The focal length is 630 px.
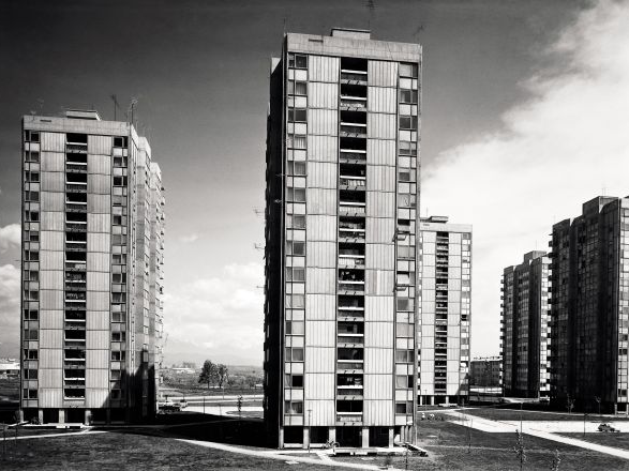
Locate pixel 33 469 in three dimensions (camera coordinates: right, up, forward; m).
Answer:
(-31.28, -26.34, 69.66)

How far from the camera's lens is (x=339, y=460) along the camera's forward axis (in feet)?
249

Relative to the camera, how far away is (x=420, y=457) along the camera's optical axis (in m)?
78.4

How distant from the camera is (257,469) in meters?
69.4

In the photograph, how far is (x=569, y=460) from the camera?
3111 inches

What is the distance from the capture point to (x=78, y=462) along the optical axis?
7361 centimetres

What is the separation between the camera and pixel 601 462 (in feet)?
256

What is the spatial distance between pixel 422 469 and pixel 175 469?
1089 inches

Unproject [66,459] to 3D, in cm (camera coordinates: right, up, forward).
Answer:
(-2987, -2737, 7547)

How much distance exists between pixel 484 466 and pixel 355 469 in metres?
15.7

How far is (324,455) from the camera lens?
7891cm

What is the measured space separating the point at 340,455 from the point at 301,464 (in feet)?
26.8

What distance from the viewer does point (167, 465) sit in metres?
72.1

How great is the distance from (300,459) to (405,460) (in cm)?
1257

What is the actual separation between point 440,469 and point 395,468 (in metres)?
5.10

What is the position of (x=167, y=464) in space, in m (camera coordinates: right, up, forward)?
(-17.07, -26.87, 72.80)

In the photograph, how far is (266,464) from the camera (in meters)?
72.8
